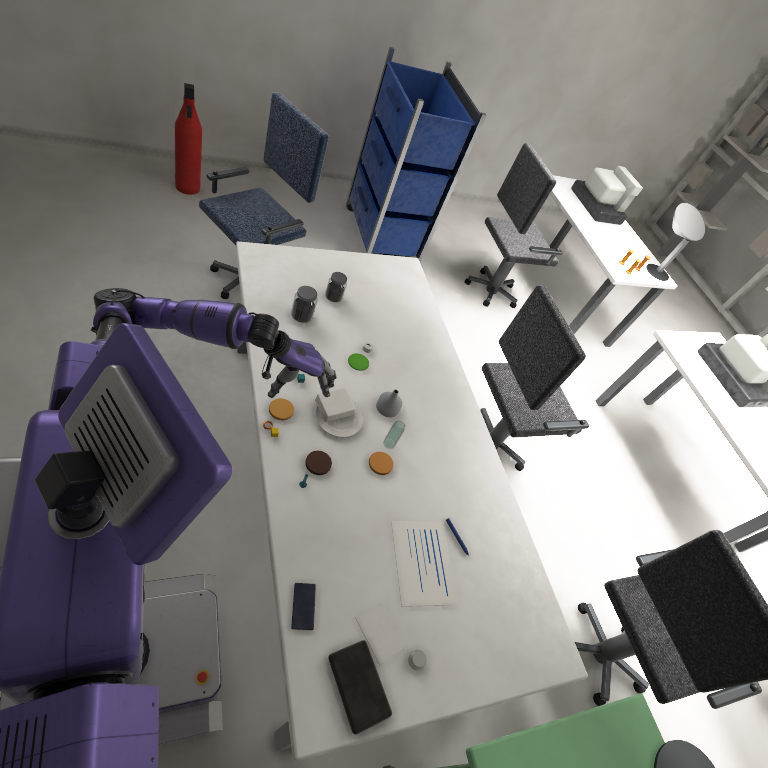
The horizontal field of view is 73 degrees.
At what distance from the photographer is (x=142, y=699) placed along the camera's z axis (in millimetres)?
855

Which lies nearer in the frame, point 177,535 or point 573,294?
point 177,535

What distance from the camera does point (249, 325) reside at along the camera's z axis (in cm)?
157.8

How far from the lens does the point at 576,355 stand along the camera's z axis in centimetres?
222.1

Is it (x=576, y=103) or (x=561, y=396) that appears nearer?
(x=561, y=396)

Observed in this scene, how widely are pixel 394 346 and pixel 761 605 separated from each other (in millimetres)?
1684

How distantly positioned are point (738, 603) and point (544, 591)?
0.62 metres

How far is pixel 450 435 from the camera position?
88.07 inches

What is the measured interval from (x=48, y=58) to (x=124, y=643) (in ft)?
13.41

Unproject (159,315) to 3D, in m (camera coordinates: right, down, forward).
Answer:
(-0.690, -0.211, 1.583)

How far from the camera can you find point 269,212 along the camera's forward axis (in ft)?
10.38

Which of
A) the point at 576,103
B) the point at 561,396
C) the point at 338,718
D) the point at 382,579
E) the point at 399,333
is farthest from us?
the point at 576,103

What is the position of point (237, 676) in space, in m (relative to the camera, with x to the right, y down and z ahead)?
(-0.597, 1.191, 2.097)

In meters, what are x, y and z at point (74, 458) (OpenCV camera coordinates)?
(-0.490, 0.118, 0.815)

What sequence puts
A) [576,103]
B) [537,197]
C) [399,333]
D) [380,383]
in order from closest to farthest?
1. [380,383]
2. [399,333]
3. [537,197]
4. [576,103]

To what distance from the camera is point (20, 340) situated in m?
2.73

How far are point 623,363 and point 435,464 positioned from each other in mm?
2778

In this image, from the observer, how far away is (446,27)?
3845 mm

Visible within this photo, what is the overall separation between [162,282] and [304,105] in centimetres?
190.8

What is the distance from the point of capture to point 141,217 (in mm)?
3572

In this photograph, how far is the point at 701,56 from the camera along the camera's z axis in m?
4.51

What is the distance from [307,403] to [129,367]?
1.28 m
